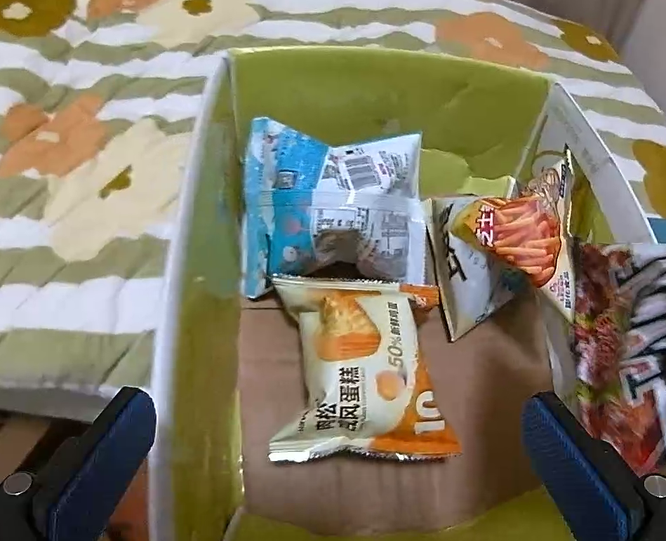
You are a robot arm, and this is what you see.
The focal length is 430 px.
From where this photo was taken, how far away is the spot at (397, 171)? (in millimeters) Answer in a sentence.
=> The camera is 261 mm from the spot at (397, 171).
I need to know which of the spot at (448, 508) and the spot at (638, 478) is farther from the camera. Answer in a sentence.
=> The spot at (448, 508) is the more distant one.
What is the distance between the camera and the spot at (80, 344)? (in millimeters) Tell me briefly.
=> 434 mm, roughly.
